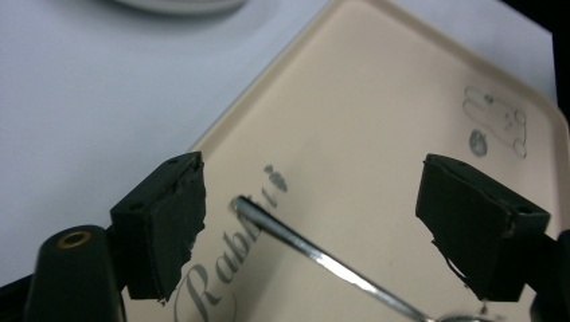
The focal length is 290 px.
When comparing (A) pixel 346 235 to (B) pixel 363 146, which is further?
(B) pixel 363 146

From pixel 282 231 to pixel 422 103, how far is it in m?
0.182

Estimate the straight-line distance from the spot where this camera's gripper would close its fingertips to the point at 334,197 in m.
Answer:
0.079

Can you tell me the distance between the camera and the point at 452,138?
0.821 ft

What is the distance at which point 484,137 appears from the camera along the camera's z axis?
0.864 feet

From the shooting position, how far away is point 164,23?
0.224 meters

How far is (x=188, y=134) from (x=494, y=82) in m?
0.321

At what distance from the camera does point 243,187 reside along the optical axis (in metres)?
0.173

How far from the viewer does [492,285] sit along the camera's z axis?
0.232ft

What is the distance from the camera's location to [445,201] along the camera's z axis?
0.086 metres

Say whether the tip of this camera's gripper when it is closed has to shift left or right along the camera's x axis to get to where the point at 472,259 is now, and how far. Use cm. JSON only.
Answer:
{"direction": "right", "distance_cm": 4.0}

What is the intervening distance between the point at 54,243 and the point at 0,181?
118mm

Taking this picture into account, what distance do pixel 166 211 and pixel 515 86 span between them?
37.7cm

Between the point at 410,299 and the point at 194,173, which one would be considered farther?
the point at 410,299

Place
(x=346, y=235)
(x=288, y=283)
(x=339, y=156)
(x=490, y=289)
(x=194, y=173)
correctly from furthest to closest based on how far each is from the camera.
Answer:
(x=339, y=156) > (x=346, y=235) > (x=288, y=283) > (x=194, y=173) > (x=490, y=289)

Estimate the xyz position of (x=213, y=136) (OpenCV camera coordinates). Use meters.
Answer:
(-0.043, -0.015, 0.175)

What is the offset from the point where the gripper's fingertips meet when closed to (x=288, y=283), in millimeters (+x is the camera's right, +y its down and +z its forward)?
(-8, 57, 40)

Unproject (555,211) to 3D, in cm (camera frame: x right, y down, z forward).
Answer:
(22.6, 4.2, 24.1)

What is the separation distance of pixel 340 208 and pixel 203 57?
5.86 inches

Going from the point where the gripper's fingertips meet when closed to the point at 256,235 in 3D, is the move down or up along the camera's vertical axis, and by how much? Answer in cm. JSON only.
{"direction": "down", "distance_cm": 3.4}

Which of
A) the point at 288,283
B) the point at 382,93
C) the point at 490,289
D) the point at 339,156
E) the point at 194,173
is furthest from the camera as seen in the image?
the point at 382,93

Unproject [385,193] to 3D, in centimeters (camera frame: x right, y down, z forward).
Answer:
(6.9, 2.2, 20.1)

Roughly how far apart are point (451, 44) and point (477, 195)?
0.301 meters

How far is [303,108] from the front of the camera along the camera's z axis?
21.8 cm

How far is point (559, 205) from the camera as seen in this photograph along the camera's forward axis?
243mm

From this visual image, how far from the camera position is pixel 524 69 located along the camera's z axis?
1.166 ft

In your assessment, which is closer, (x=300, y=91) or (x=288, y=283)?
(x=288, y=283)
